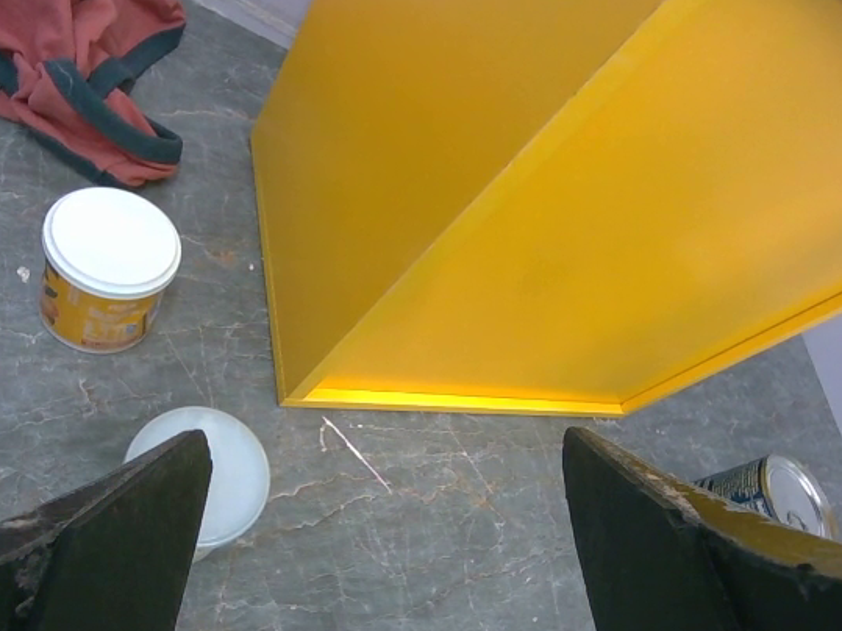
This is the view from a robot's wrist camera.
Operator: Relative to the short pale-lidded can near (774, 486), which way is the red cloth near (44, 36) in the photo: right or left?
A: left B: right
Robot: A
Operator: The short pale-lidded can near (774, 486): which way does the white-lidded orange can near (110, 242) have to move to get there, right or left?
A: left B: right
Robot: B
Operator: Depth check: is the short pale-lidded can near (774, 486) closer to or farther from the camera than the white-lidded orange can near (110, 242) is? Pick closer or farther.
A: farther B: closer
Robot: A
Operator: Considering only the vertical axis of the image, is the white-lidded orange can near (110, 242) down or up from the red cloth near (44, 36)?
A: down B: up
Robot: A
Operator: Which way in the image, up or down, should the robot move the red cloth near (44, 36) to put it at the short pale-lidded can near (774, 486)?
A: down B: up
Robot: A
